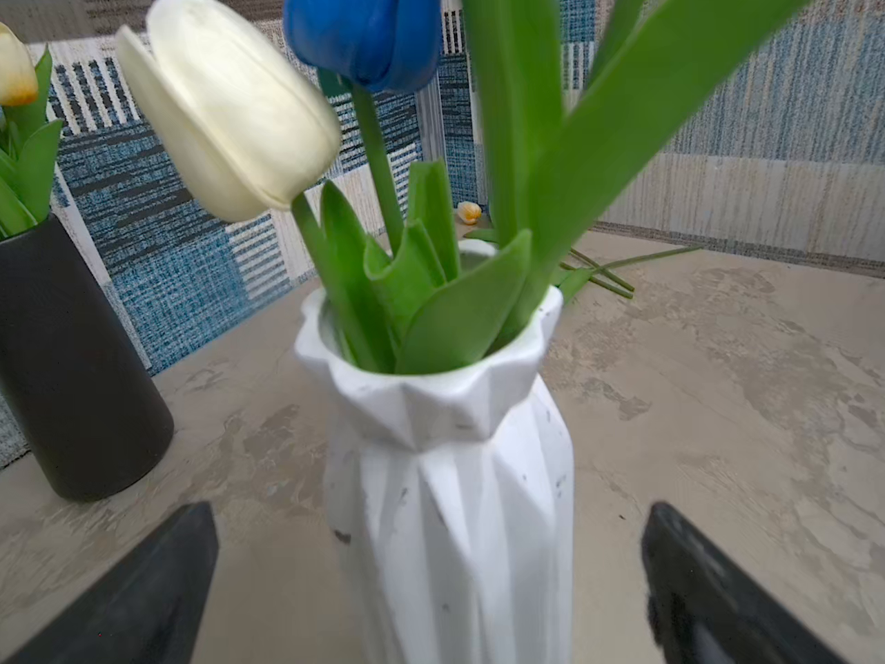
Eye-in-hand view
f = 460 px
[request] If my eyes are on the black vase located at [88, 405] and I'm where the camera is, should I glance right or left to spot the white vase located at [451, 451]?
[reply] Right.
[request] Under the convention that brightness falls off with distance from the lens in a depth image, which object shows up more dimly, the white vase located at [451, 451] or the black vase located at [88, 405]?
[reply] The black vase.
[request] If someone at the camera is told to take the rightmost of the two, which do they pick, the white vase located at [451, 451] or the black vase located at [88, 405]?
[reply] The white vase.
